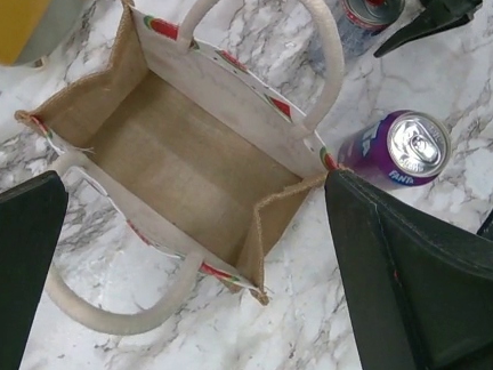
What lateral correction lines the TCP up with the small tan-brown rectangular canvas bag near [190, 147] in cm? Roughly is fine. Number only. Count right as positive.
-2

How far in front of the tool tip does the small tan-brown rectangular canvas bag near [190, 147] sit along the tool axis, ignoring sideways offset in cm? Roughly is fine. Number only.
20

